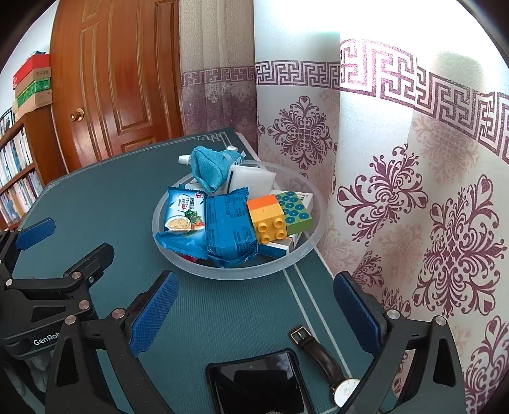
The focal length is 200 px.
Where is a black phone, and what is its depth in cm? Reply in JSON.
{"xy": [244, 378], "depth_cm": 11.7}
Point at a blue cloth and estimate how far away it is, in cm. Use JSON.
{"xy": [211, 166], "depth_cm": 22.7}
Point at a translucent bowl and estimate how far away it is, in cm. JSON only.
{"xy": [289, 180], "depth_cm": 30.9}
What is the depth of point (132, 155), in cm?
49.0
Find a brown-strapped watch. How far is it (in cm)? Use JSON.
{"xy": [331, 368], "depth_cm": 11.2}
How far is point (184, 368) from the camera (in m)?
0.126
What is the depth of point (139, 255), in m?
0.225
